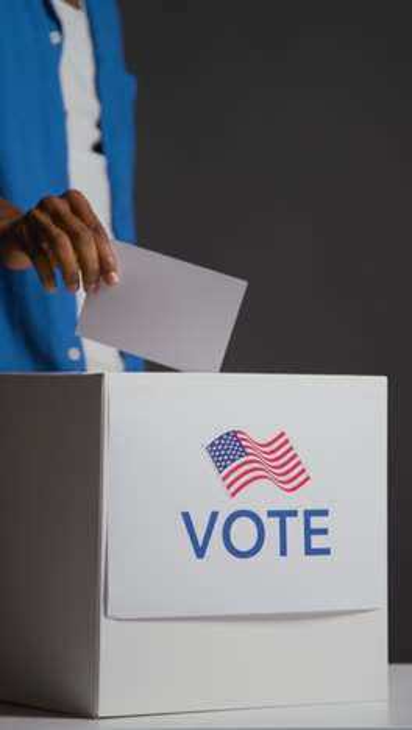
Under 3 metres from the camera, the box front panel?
yes
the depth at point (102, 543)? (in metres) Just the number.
1.53
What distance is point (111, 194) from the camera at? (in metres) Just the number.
2.27
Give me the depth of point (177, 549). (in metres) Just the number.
1.55
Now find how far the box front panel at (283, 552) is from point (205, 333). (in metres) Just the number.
0.26
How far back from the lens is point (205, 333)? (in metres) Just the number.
1.72
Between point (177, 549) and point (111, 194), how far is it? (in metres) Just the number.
0.82
